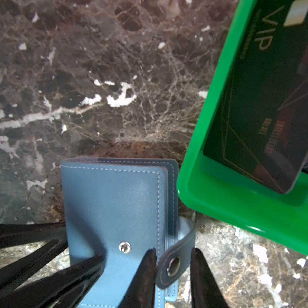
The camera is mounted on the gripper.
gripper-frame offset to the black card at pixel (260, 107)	1.8in right, 2.8in up, 1.1in forward.
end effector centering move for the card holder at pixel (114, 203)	1.4in left, 0.6in up.
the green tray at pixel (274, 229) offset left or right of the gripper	2.0in right.
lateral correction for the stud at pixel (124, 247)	Left.
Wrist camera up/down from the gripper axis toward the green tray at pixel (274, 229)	Up.
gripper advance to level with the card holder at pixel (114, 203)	1.0in.
